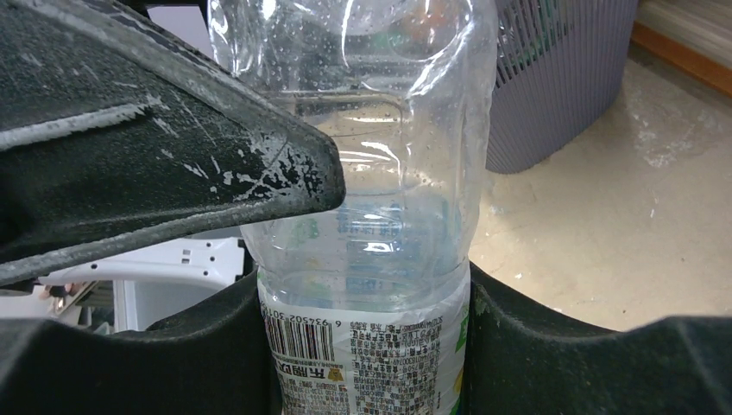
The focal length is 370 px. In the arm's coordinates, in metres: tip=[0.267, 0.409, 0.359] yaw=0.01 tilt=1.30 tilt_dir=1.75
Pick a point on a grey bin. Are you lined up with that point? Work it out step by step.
Grey bin: pixel (563, 36)
Going straight down, the gripper lands at: (369, 252)
Error right in the image ~ 0.089 m
Error up in the image ~ 0.180 m
Image right, in the arm's axes = (cos(yaw), sin(yaw)) = (cos(0.01), sin(0.01)) = (1.000, 0.010)
Image up, in the arm's axes = (-sin(yaw), cos(yaw)) = (-0.010, 1.000)
Move = error right * image right + error up * image up = 0.089 * (1.000, 0.010) + 0.180 * (-0.010, 1.000) = (0.087, 0.181) m
New position = tip + move = (0.267, 0.409) + (0.087, 0.181) = (0.354, 0.590) m
Length of the move = sqrt(0.087**2 + 0.181**2) = 0.201 m
Lined up (within 0.02 m)? 0.201 >= 0.02, so no
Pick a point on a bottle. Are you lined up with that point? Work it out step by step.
Bottle: pixel (377, 67)
Going straight down, the gripper lands at: (369, 252)
Error right in the image ~ 0.046 m
Error up in the image ~ 0.018 m
Image right, in the arm's axes = (cos(yaw), sin(yaw)) = (cos(0.01), sin(0.01)) = (1.000, 0.010)
Image up, in the arm's axes = (-sin(yaw), cos(yaw)) = (-0.010, 1.000)
Move = error right * image right + error up * image up = 0.046 * (1.000, 0.010) + 0.018 * (-0.010, 1.000) = (0.046, 0.018) m
New position = tip + move = (0.267, 0.409) + (0.046, 0.018) = (0.313, 0.427) m
Length of the move = sqrt(0.046**2 + 0.018**2) = 0.049 m
Lined up (within 0.02 m)? 0.049 >= 0.02, so no
